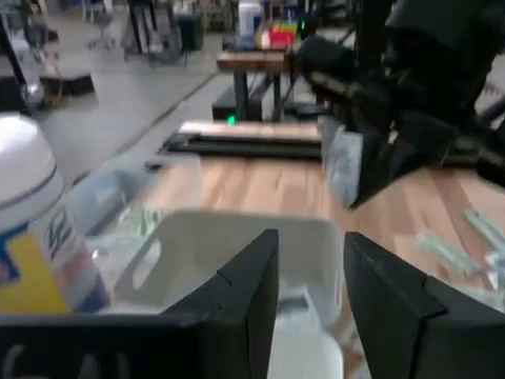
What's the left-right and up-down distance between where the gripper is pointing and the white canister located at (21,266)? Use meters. Left by 0.197 m and down by 0.075 m
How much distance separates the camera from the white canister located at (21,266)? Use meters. About 0.238 m
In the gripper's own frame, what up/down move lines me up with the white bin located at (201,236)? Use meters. Down by 0.129 m
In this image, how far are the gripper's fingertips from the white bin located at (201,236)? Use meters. About 0.311 m
